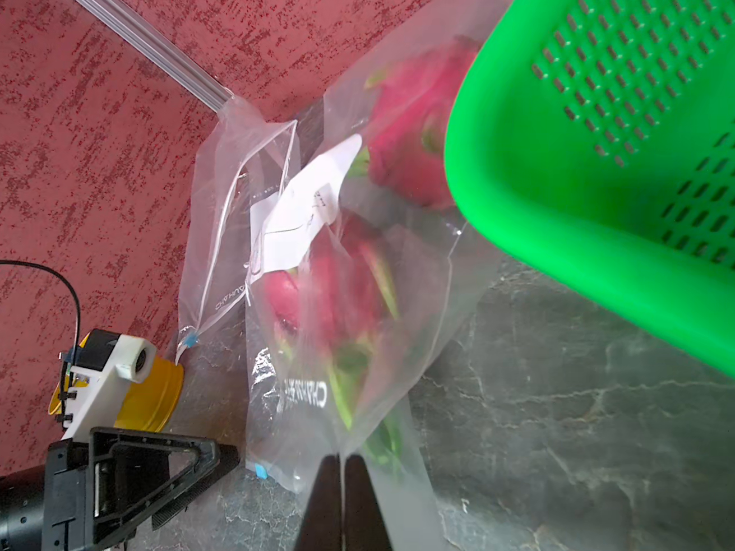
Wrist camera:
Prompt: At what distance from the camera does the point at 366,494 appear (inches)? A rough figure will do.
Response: approx. 3 in

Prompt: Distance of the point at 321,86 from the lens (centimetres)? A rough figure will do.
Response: approx. 60 cm

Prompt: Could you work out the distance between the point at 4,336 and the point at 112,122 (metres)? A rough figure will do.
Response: approx. 0.34 m

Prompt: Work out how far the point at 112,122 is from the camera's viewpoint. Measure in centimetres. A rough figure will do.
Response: approx. 59 cm

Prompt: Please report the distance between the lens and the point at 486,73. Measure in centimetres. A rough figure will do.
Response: approx. 16 cm

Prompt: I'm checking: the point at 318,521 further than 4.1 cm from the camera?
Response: yes

